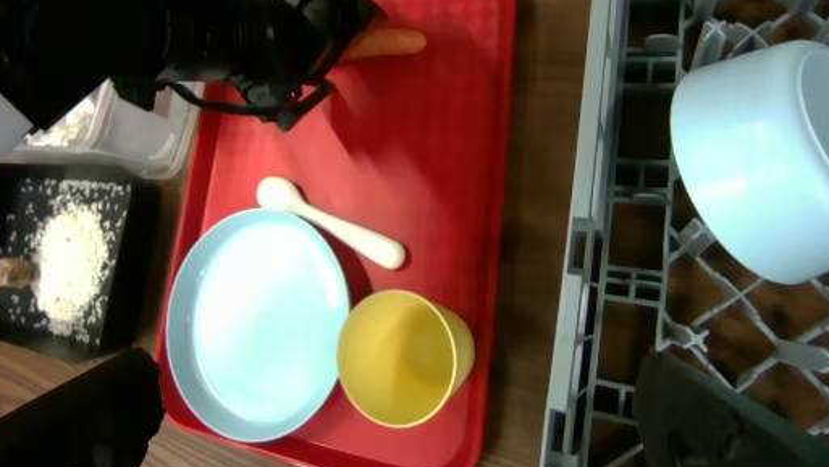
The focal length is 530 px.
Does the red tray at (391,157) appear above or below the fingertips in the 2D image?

above

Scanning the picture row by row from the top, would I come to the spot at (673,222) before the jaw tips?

yes

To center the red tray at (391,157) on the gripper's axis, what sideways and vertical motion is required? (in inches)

left: 0.2 in; down: 3.5 in

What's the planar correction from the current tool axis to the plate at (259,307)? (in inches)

left: 4.7 in; down: 8.3 in

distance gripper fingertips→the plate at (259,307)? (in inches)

14.9 in

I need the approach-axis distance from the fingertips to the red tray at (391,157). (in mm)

327 mm

